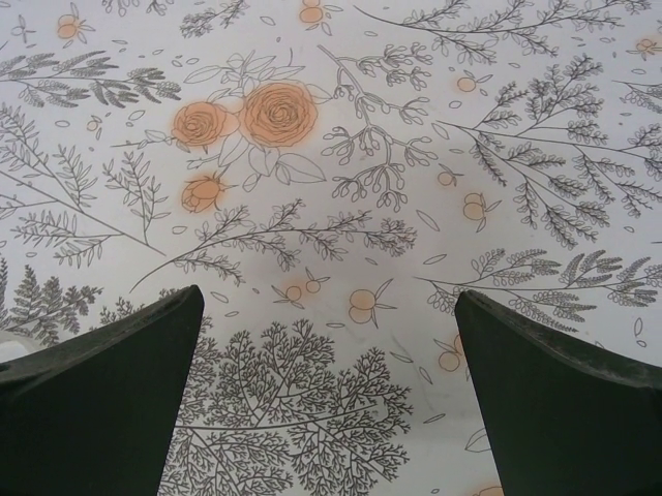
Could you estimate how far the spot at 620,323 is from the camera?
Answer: The spot at 620,323 appears at a camera distance of 17.0 centimeters.
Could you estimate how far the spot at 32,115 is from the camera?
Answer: The spot at 32,115 appears at a camera distance of 21.4 centimeters.
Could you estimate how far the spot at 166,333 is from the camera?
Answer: The spot at 166,333 appears at a camera distance of 11.8 centimeters.
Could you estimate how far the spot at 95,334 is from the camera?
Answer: The spot at 95,334 appears at a camera distance of 9.8 centimeters.
